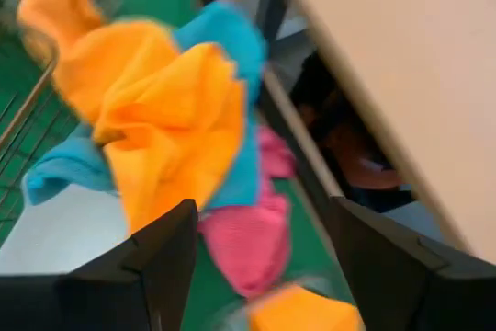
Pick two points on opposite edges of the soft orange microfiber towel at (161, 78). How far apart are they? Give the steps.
Real size ≈ 13.1 cm
Endpoints: (83, 119), (219, 48)
Size in the image = √((219 - 83)² + (119 - 48)²) = 153 px
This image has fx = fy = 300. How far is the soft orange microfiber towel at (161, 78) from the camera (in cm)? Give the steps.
Distance from the camera = focal length · real size / size in the image = 300 · 13.1 / 153 = 25.7 cm
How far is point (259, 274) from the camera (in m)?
0.265
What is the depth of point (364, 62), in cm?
35.6
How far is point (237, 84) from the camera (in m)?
0.276
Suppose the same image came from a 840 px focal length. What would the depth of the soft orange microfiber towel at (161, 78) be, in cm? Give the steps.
Distance from the camera = focal length · real size / size in the image = 840 · 13.1 / 153 = 71.9 cm
